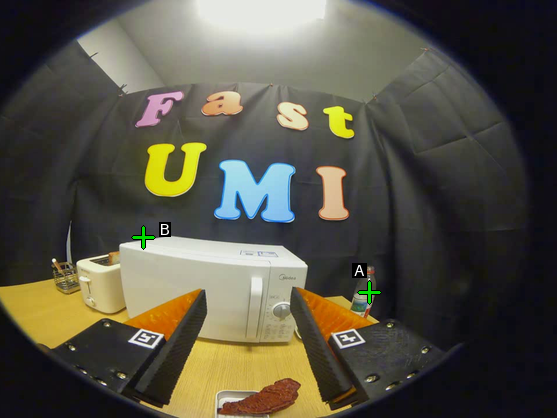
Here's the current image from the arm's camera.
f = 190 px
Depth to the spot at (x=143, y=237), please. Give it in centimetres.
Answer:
67.5cm
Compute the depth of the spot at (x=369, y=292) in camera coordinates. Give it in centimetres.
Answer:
39.8cm
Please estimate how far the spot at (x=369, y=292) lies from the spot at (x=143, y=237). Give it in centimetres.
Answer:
87.5cm
